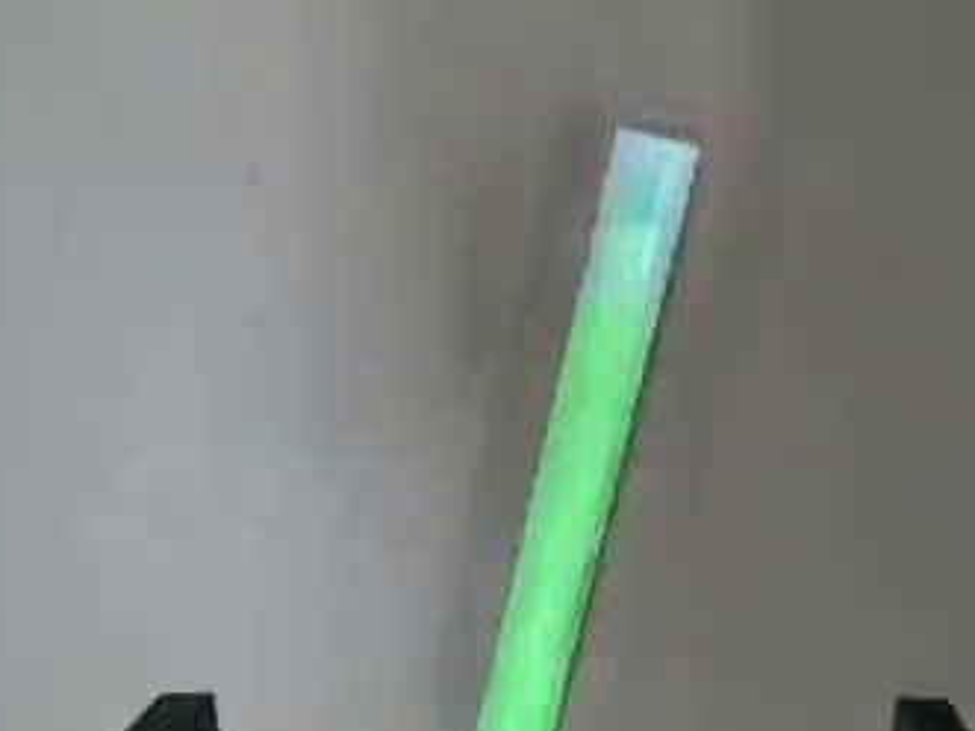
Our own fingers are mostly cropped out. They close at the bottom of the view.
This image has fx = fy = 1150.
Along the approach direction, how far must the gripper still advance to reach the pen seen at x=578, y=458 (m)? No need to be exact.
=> 0.06 meters
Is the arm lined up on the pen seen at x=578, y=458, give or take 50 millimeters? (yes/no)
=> Yes
